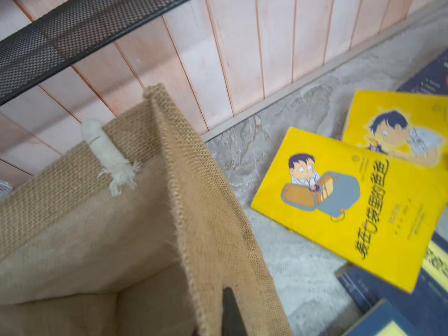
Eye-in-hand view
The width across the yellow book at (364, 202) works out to 0.140 m.
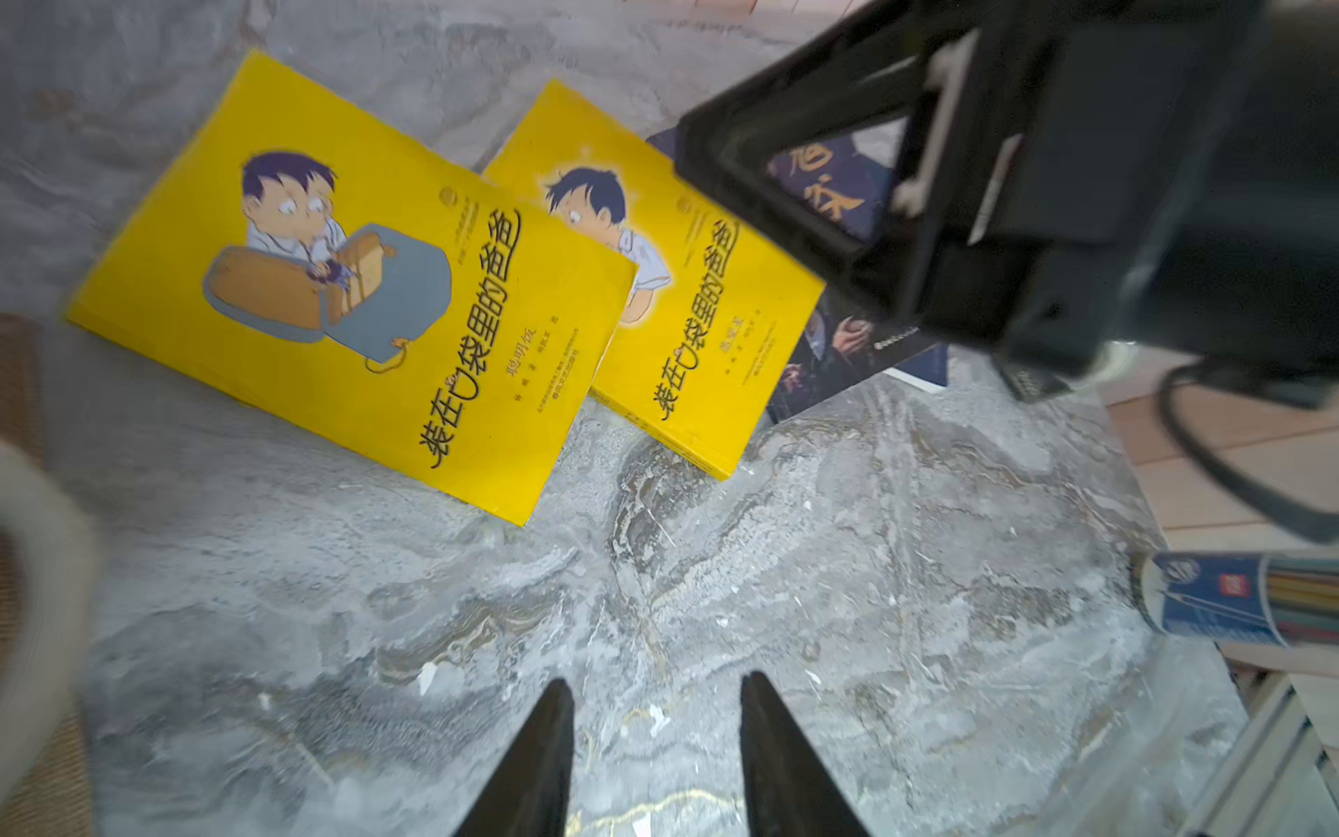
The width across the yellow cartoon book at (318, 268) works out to 0.144 m.
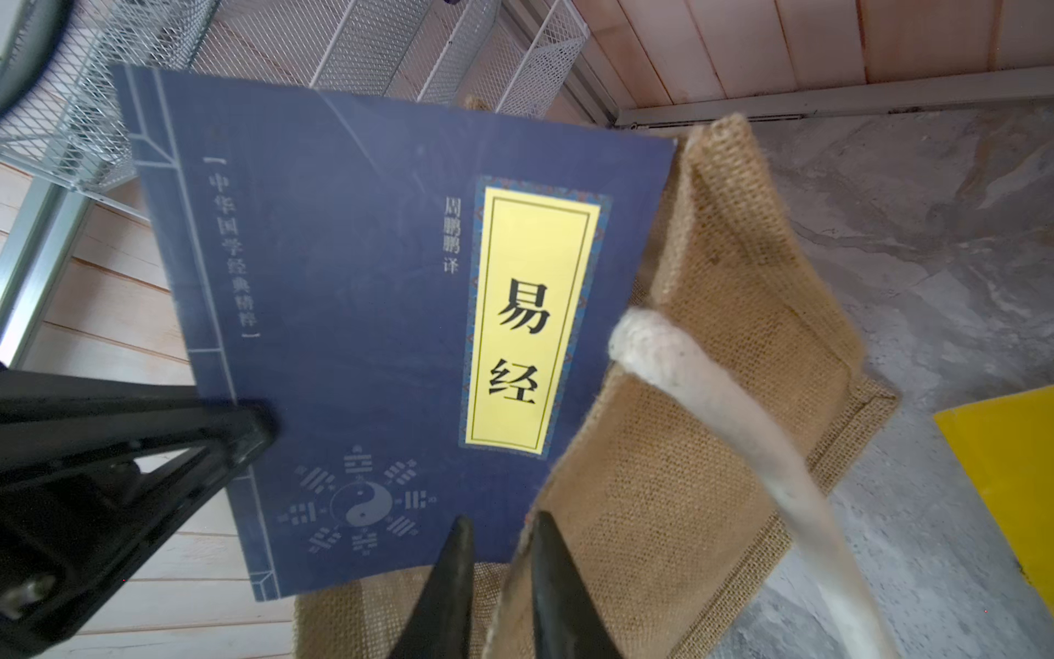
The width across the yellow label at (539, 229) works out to 0.027 m.
